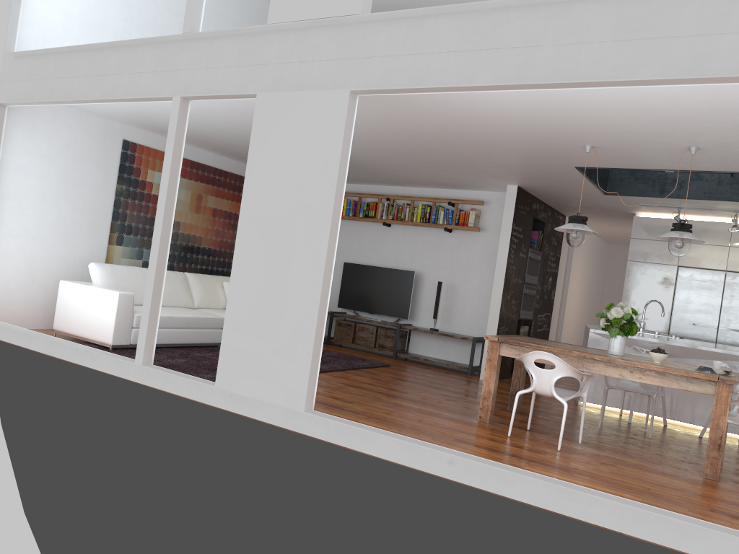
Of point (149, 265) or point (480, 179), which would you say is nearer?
point (149, 265)

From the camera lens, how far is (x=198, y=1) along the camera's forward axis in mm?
4956

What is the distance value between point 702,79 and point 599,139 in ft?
7.60

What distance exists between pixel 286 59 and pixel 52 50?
2.76 m

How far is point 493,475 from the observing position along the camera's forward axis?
11.6 feet

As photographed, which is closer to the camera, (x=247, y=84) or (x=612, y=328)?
(x=247, y=84)

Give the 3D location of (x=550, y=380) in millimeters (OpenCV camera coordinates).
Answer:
(1383, 792, 4895)

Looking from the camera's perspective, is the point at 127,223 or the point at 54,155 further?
the point at 127,223

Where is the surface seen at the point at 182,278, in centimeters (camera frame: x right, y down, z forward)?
(-228, 2, 780)

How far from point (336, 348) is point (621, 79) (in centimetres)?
660

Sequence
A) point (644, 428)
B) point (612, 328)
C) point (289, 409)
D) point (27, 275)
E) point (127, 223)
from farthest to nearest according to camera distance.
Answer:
point (127, 223)
point (27, 275)
point (644, 428)
point (612, 328)
point (289, 409)

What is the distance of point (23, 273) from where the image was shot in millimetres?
6886

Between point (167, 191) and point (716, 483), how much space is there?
4527 mm

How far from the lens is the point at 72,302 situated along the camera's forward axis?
6597mm

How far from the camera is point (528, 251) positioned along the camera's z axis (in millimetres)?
8773

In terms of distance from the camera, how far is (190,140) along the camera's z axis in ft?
26.9

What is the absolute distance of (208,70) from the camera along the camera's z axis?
16.2 ft

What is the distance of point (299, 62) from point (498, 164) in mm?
3162

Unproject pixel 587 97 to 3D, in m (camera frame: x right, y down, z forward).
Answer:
(1.48, -1.22, 4.35)

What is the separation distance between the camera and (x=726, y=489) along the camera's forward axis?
435cm

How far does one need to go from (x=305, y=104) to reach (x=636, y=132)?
2618mm

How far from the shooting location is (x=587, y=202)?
860cm

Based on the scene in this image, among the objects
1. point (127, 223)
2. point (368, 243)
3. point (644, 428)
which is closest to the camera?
point (644, 428)
